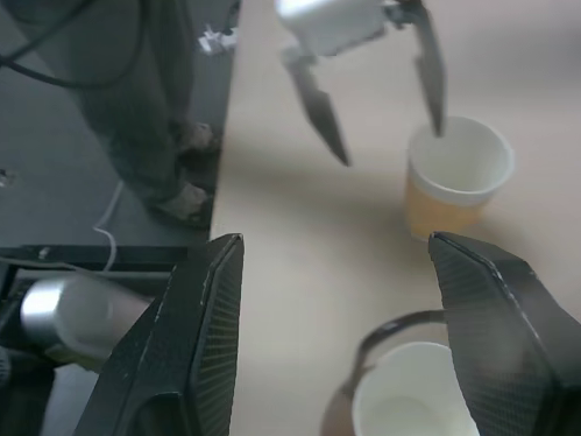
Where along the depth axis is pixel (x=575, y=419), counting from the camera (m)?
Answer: 0.061 m
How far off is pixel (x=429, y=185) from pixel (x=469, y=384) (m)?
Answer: 0.241 m
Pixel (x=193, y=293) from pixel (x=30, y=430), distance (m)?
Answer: 0.390 m
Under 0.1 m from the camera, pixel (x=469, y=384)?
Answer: yes
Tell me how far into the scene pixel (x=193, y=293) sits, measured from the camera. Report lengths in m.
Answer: 0.074 m
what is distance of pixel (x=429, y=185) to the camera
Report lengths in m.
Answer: 0.310 m
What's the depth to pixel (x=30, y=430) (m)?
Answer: 0.373 m
